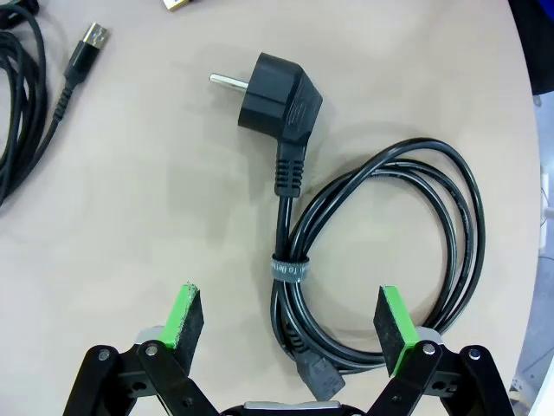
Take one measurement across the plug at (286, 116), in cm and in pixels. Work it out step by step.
Physical size ~ 3.3 cm
Endpoints: (260, 132), (321, 97)
Size in pixels = sqrt((321 - 260)**2 + (132 - 97)**2) = 70 px
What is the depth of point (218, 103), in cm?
15.7
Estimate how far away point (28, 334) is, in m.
0.17
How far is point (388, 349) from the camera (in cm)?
11.2
